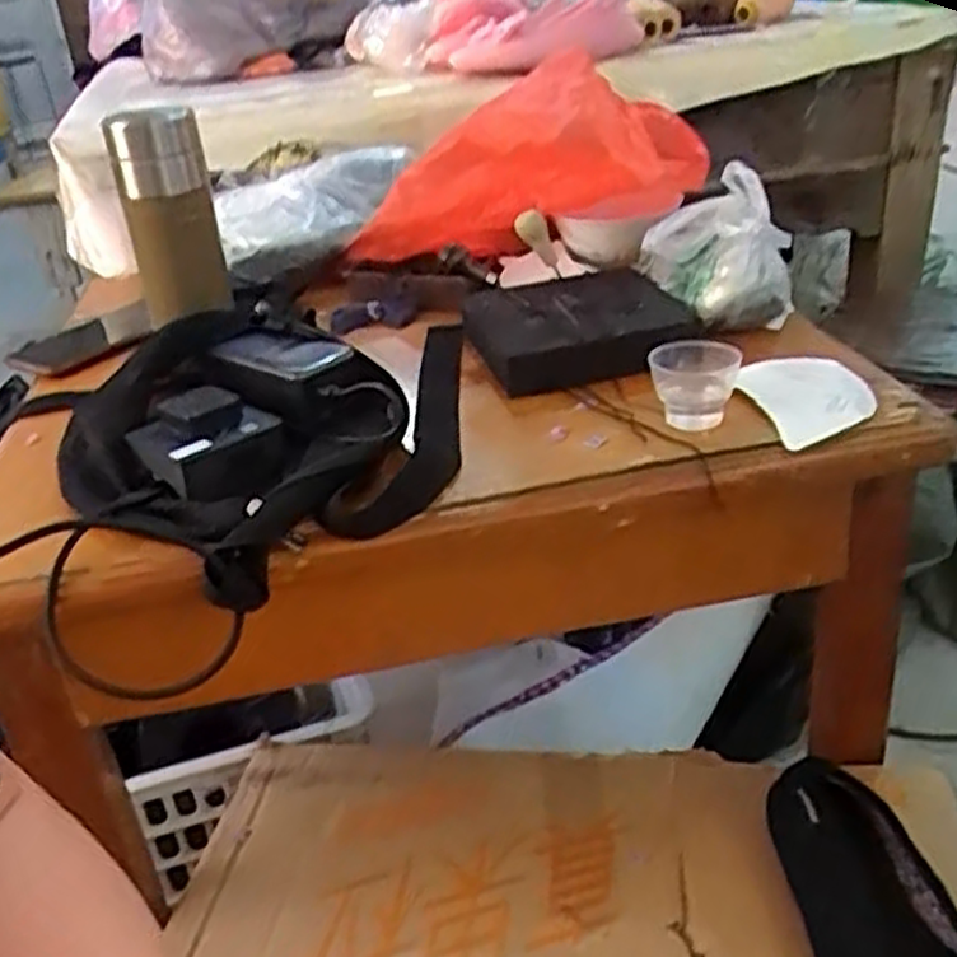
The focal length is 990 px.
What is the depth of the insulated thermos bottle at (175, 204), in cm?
78.1
